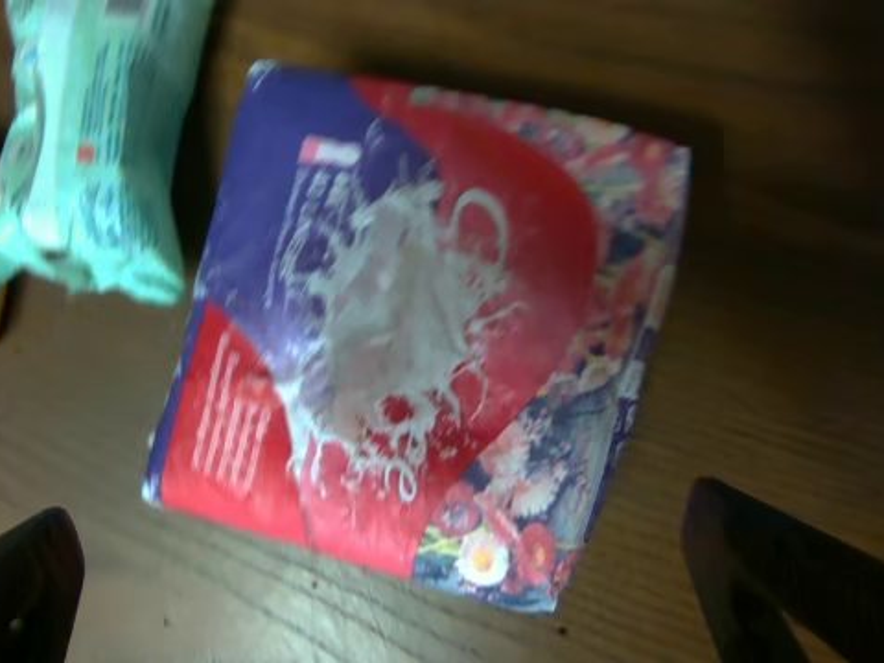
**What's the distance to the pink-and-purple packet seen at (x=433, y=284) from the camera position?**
Relative to the camera, the pink-and-purple packet sits at a depth of 5.9in.

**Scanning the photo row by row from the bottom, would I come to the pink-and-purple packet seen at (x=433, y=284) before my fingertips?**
No.

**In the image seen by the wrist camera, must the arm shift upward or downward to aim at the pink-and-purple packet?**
In the gripper's camera frame, the direction toward the pink-and-purple packet is up.

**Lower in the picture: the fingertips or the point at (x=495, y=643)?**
The point at (x=495, y=643) is lower in the picture.

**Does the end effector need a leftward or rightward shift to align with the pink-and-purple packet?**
To bring the tool in line with the pink-and-purple packet, nudge it right.

